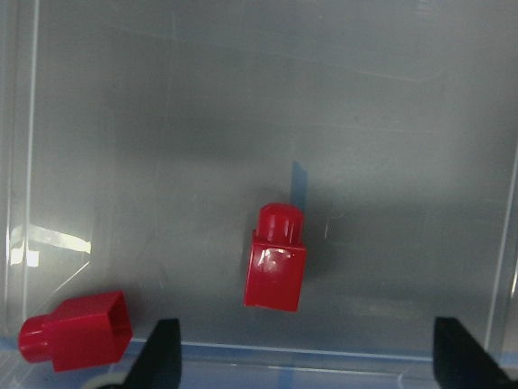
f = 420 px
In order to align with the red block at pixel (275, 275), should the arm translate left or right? left
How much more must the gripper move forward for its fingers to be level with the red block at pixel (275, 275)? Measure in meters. 0.076
